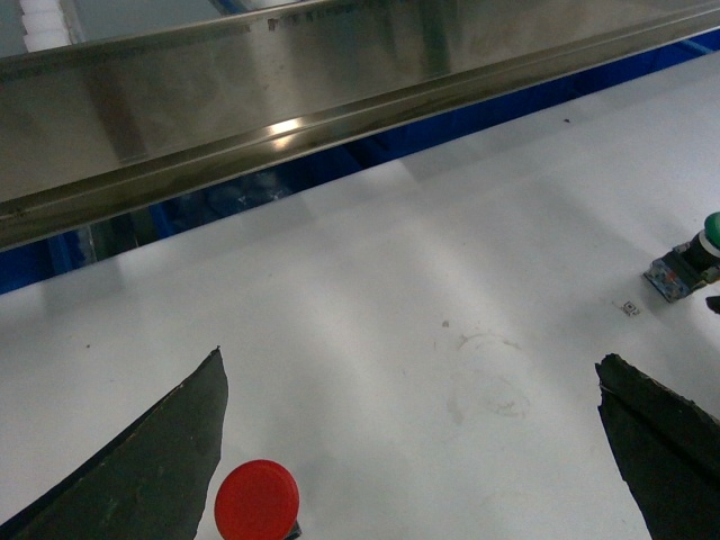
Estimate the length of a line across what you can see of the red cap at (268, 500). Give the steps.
True span: about 3.7 cm
Opposite edges: (216, 500), (298, 500)
Span in pixels = 298 - 216 = 82 px
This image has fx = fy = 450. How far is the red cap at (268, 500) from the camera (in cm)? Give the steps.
Distance from the camera = focal length * true span / span in pixels = 450 * 3.7 / 82 = 20.3 cm
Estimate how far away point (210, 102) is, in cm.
25.9
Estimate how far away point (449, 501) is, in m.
0.28
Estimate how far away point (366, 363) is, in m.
0.33
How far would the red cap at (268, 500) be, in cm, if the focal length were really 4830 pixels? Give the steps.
Distance from the camera = focal length * true span / span in pixels = 4830 * 3.7 / 82 = 217.9 cm
